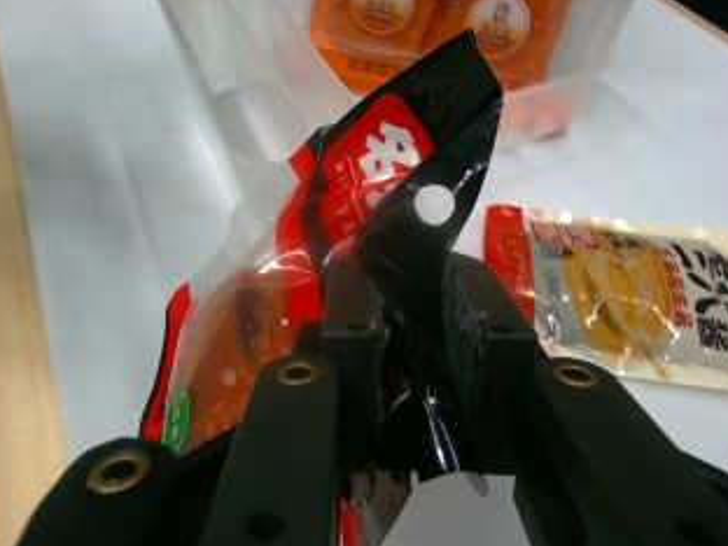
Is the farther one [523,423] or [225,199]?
[225,199]

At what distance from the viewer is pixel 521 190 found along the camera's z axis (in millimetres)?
293

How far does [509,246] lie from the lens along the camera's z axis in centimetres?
24.9

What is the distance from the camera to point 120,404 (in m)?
0.209

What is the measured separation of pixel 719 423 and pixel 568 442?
0.680 ft

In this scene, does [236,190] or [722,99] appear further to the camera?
[722,99]

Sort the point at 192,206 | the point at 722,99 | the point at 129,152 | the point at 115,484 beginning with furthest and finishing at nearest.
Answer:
the point at 722,99 > the point at 129,152 > the point at 192,206 > the point at 115,484

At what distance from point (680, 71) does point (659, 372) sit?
0.262 meters

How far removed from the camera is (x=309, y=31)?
1.038 ft

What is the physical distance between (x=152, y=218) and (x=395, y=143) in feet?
0.678

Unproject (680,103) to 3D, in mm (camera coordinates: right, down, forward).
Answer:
(216, -116, 347)

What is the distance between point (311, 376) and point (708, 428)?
216mm

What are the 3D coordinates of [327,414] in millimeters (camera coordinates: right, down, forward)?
(-4, 18, 63)

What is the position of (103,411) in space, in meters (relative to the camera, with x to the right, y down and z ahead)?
(-0.108, 0.057, 0.207)

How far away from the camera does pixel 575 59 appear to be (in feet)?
1.003

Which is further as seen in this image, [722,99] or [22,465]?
[722,99]

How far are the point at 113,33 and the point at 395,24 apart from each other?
0.709ft

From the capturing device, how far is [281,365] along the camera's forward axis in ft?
0.244

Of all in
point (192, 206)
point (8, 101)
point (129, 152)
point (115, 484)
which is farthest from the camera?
point (8, 101)

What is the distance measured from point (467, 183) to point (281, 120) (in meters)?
0.247

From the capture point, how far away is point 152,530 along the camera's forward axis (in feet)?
0.164

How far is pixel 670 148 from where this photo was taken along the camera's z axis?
1.051ft

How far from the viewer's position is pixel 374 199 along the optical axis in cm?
9.9
